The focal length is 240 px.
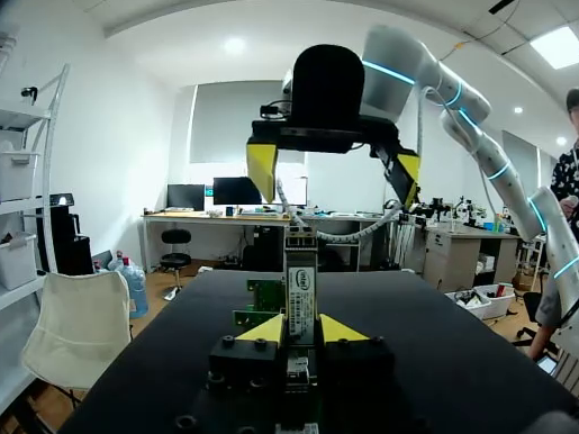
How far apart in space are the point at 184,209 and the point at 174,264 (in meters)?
1.200

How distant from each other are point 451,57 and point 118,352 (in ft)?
11.855

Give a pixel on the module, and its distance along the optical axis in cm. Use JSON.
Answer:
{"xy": [302, 283], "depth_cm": 11.4}

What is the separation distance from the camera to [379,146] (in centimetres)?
20.4

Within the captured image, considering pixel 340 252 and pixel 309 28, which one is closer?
pixel 309 28

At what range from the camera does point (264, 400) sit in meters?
0.059

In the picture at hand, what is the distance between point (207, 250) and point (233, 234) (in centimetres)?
44.3

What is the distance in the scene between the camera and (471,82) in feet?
6.639

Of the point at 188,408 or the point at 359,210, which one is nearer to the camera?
the point at 188,408

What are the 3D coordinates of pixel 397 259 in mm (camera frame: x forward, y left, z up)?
(2545, -1265, -489)

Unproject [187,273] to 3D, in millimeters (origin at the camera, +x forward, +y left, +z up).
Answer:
(2602, 1236, -668)

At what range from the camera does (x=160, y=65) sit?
2.205 m

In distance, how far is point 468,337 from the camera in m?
0.308

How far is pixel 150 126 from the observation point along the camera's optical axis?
2.502 m

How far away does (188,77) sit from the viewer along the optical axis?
2642 millimetres

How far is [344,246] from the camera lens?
282.0 cm

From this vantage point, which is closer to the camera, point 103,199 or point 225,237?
point 103,199

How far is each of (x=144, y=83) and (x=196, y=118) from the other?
3.201 ft
